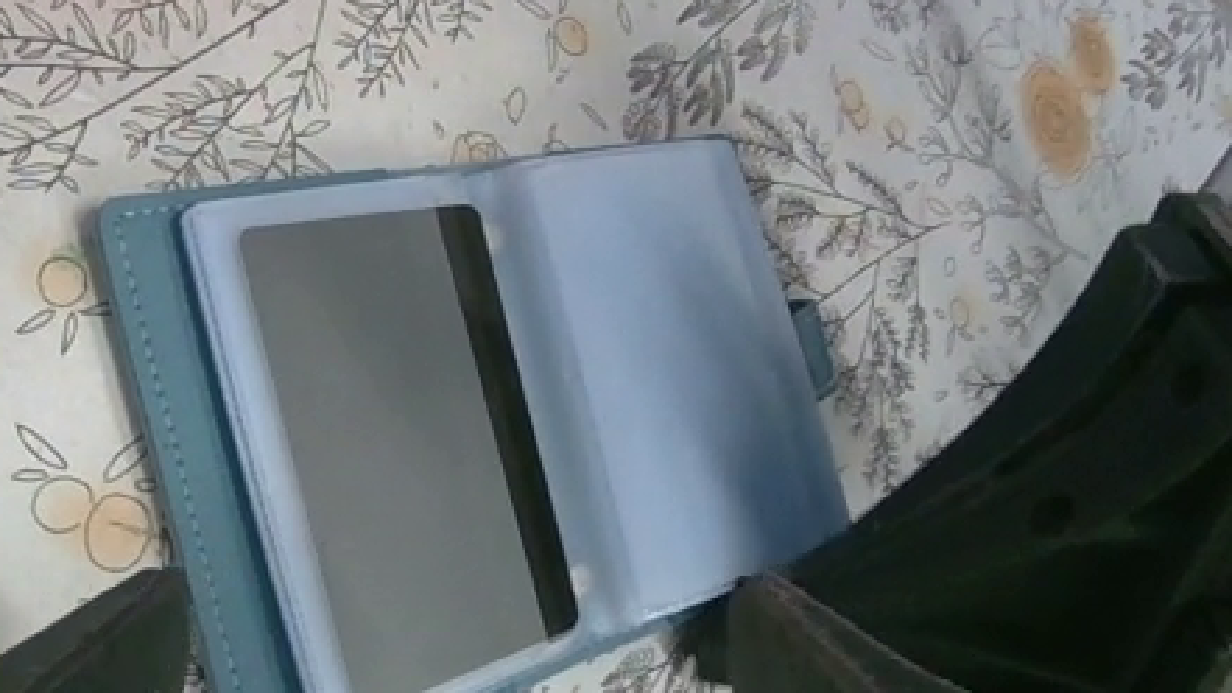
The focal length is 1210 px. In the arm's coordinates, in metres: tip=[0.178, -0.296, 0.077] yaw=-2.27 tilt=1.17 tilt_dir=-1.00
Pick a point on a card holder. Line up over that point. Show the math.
Card holder: pixel (476, 367)
Where the gripper would land: (245, 618)
Gap right in the image ≈ 0.043 m
Gap up in the image ≈ 0.049 m
Image right, in the arm's axes = (cos(yaw), sin(yaw)) = (cos(-2.27), sin(-2.27)) = (-0.644, -0.765)
Image up, in the arm's axes = (-sin(yaw), cos(yaw)) = (0.765, -0.644)
Move = gap right × image right + gap up × image up = 0.043 × (-0.644, -0.765) + 0.049 × (0.765, -0.644) = (0.010, -0.064) m
Target = tip + move = (0.178, -0.296) + (0.010, -0.064) = (0.188, -0.360) m
Length of the move = √(0.010² + (-0.064)²) = 0.065 m
Lined up before moving (within 0.02 m)? 0.065 ≥ 0.02, so no
